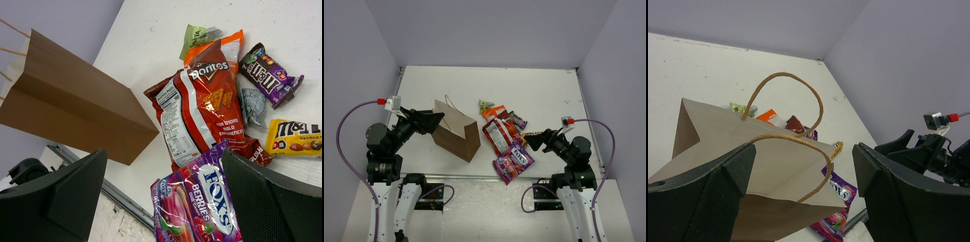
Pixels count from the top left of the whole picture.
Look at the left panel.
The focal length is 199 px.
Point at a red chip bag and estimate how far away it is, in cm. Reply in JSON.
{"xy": [211, 110], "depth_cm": 29.5}
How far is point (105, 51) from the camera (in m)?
0.787
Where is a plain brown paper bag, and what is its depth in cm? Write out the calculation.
Position in the image: (75, 110)
Edges: (18, 77), (157, 135)
Size in pixels = √((157 − 18)² + (135 − 77)²) = 151 px
Actual size ≈ 27.0 cm
Depth = focal length × actual size / size in pixels = 199 × 27.0 / 151 = 35.6 cm
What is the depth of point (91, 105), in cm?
33.6
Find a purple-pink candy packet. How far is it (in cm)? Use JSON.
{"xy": [196, 206], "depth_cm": 29.4}
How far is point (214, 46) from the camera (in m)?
0.321
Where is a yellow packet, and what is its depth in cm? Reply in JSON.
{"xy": [294, 139], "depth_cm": 25.0}
